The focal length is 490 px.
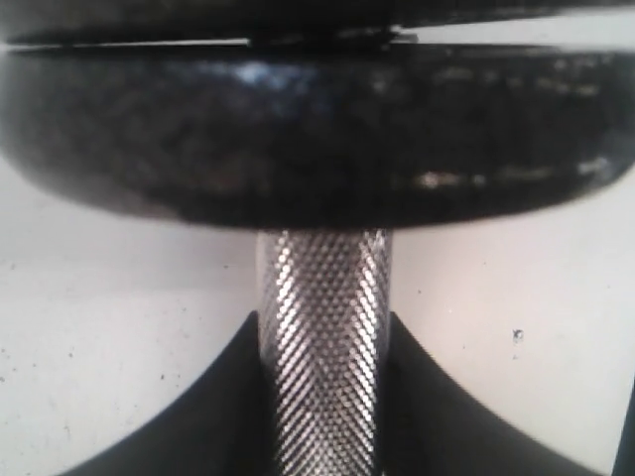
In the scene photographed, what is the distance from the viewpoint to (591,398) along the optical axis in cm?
20.9

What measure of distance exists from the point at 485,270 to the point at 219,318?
0.098 metres

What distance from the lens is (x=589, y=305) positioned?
19.8 centimetres

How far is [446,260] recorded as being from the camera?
17.6 cm

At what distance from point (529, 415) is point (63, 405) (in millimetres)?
173

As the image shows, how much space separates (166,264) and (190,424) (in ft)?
0.284

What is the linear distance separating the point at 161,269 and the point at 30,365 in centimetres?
4.5

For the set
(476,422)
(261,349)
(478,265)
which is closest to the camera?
(476,422)

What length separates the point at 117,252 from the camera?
145 millimetres

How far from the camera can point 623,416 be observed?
217 mm

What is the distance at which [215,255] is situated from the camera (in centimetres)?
15.4

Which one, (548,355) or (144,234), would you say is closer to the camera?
(144,234)

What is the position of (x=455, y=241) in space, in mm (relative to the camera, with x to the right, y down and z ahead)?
(50, 9, 176)

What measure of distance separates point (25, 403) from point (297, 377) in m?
0.105

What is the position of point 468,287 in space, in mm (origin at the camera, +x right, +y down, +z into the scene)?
(57, 26, 181)

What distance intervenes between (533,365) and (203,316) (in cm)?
13.2

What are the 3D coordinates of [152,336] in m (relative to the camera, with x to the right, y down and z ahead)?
(-0.051, 0.037, 0.152)

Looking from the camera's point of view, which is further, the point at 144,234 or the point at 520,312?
the point at 520,312

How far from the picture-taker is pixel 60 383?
14.7 centimetres

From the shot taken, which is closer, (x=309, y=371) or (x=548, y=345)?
(x=309, y=371)

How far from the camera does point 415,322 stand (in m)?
0.177

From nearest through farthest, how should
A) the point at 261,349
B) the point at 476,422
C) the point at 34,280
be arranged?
the point at 476,422 → the point at 261,349 → the point at 34,280

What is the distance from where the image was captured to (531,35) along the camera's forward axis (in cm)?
17.2
